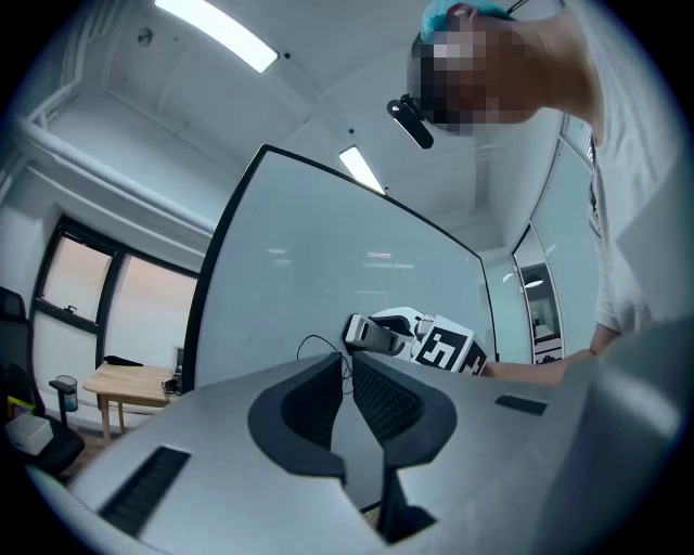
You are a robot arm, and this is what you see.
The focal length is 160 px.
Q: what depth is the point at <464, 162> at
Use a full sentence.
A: From where the picture was taken, the point at <464, 162> is about 170.6 cm away.
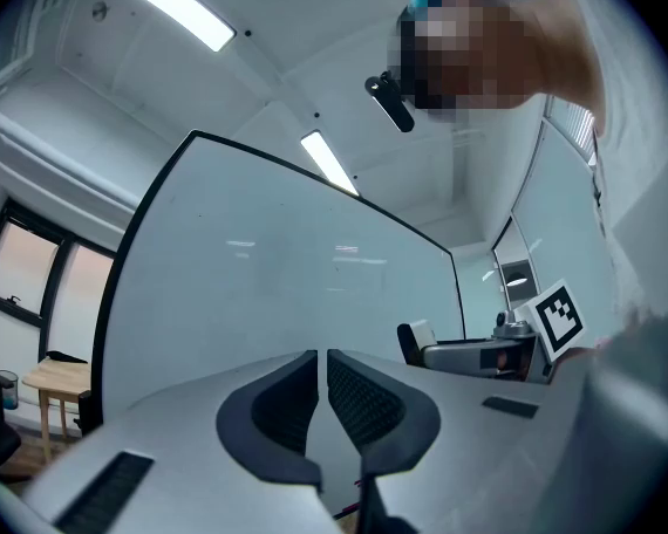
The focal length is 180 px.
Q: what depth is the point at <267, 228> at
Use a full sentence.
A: From where the picture was taken, the point at <267, 228> is about 34.4 cm away.
